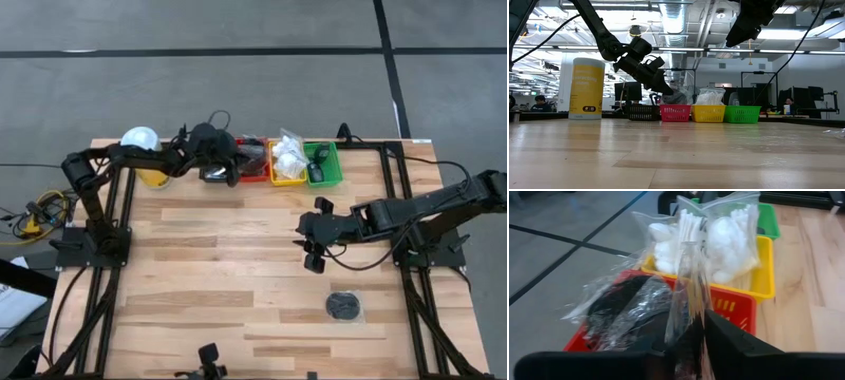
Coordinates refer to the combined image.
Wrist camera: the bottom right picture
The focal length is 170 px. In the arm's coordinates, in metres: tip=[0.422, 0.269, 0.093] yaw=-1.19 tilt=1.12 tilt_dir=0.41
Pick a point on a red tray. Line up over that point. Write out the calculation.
Red tray: pixel (732, 306)
Spot straight below the gripper: (693, 370)
Offset right in the image ~ 0.045 m
Offset up in the image ~ 0.051 m
Image right, in the arm's axes = (cos(yaw), sin(yaw)) = (cos(-1.19), sin(-1.19)) = (0.372, -0.928)
Image up, in the arm's axes = (-sin(yaw), cos(yaw)) = (0.928, 0.372)
Move = offset right * image right + offset up * image up = 0.045 * (0.372, -0.928) + 0.051 * (0.928, 0.372) = (0.064, -0.023) m
Goal = tip + move = (0.422, 0.269) + (0.064, -0.023) = (0.486, 0.246) m
Length of the move = sqrt(0.064**2 + (-0.023)**2) = 0.068 m
Lined up already (within 0.02 m)? 0.068 >= 0.02, so no
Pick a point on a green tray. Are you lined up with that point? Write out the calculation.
Green tray: pixel (769, 220)
Spot straight below the gripper: (693, 370)
Offset right in the image ~ 0.144 m
Offset up in the image ~ 0.222 m
Image right, in the arm's axes = (cos(yaw), sin(yaw)) = (cos(-1.19), sin(-1.19)) = (0.372, -0.928)
Image up, in the arm's axes = (-sin(yaw), cos(yaw)) = (0.928, 0.372)
Move = offset right * image right + offset up * image up = 0.144 * (0.372, -0.928) + 0.222 * (0.928, 0.372) = (0.260, -0.051) m
Goal = tip + move = (0.422, 0.269) + (0.260, -0.051) = (0.682, 0.218) m
Length of the move = sqrt(0.260**2 + (-0.051)**2) = 0.265 m
Lined up (within 0.02 m)? 0.265 >= 0.02, so no
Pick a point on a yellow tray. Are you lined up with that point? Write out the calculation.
Yellow tray: pixel (760, 269)
Spot straight below the gripper: (693, 370)
Offset right in the image ~ 0.093 m
Offset up in the image ~ 0.107 m
Image right, in the arm's axes = (cos(yaw), sin(yaw)) = (cos(-1.19), sin(-1.19)) = (0.372, -0.928)
Image up, in the arm's axes = (-sin(yaw), cos(yaw)) = (0.928, 0.372)
Move = offset right * image right + offset up * image up = 0.093 * (0.372, -0.928) + 0.107 * (0.928, 0.372) = (0.134, -0.047) m
Goal = tip + move = (0.422, 0.269) + (0.134, -0.047) = (0.556, 0.222) m
Length of the move = sqrt(0.134**2 + (-0.047)**2) = 0.142 m
Lined up (within 0.02 m)? 0.142 >= 0.02, so no
